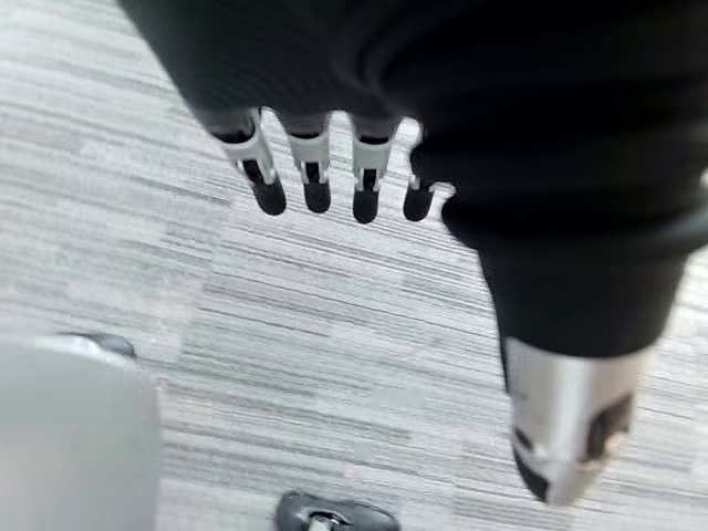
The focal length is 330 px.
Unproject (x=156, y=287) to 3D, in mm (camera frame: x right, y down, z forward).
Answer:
(-305, 15, 494)

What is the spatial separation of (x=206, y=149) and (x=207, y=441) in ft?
1.486

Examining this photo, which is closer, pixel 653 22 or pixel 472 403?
pixel 653 22

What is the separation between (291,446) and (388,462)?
0.154 metres

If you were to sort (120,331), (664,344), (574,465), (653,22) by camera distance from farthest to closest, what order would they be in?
(664,344), (120,331), (574,465), (653,22)

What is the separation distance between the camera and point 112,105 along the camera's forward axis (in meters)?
0.535

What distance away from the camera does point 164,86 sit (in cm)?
55.5

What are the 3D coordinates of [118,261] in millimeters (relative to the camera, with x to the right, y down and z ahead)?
(-359, -22, 493)

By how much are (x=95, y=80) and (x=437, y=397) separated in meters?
0.762

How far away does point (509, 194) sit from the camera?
0.155 feet

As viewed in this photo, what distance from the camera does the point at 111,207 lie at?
0.506 meters

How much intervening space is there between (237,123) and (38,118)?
655 mm

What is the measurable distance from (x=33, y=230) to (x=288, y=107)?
61.9 centimetres

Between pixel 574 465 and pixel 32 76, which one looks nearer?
pixel 574 465

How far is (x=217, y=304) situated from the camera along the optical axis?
20.51 inches

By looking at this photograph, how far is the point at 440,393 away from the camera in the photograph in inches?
21.96

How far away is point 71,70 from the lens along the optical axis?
1.757 feet

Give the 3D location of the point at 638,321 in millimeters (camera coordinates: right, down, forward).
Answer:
(34, 6, 42)

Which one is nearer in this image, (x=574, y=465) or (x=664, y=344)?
(x=574, y=465)

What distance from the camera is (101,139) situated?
523 millimetres

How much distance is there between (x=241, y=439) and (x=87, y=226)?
0.391m

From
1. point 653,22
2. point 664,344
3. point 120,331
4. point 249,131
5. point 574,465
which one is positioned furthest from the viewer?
point 664,344

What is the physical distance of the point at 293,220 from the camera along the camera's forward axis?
0.570 metres
